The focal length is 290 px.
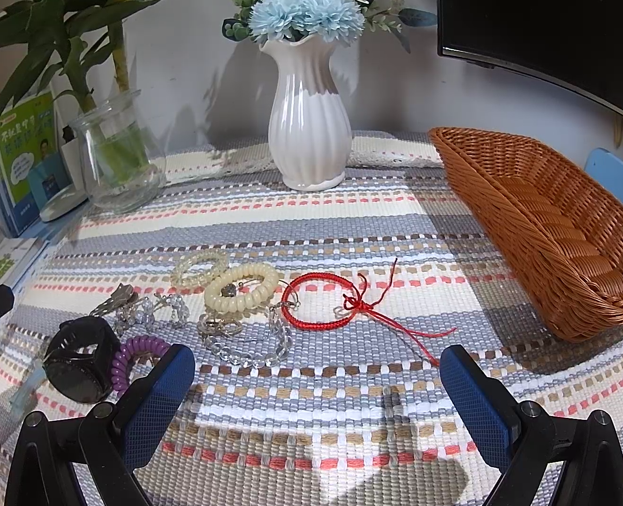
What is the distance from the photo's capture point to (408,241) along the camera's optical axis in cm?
24.5

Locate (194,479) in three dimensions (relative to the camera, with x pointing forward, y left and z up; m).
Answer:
(0.108, 0.062, -0.117)

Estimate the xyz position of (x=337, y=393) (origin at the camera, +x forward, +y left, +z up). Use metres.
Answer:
(0.147, -0.014, -0.077)

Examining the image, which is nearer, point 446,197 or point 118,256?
point 118,256

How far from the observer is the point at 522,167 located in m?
0.307

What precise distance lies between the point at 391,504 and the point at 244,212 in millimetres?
286

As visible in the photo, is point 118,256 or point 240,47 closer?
point 118,256

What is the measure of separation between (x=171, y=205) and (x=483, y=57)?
0.430m

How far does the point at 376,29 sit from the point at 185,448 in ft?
1.644

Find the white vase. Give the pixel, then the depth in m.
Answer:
[309,127], 0.273 m

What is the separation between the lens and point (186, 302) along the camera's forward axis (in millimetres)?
209

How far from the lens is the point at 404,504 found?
0.093 metres

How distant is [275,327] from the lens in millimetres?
187

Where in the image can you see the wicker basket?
(558, 241)

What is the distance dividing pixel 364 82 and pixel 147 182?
0.346 metres

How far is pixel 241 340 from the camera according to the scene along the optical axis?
0.589ft

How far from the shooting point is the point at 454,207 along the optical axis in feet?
0.934

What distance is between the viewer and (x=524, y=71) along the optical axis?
0.241 metres

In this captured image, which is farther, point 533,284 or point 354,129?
point 354,129
